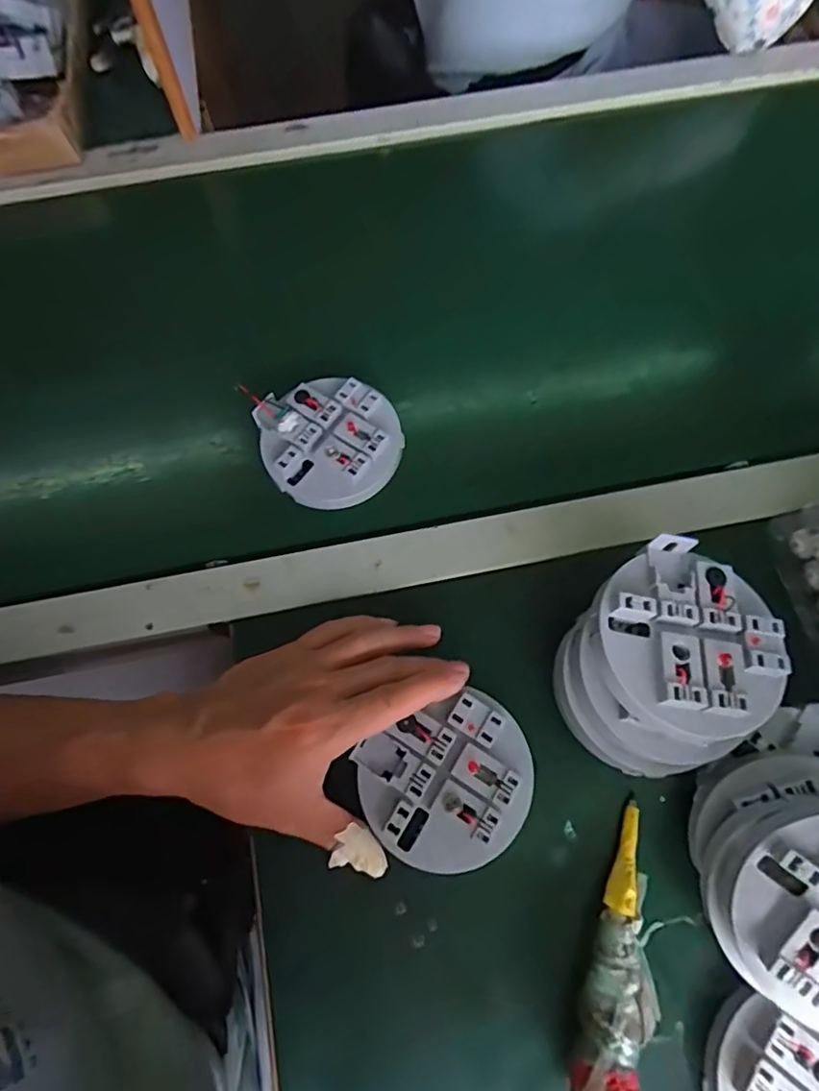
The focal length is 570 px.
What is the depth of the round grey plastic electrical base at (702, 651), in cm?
30.9
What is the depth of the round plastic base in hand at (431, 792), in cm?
33.7
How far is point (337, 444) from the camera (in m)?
0.407
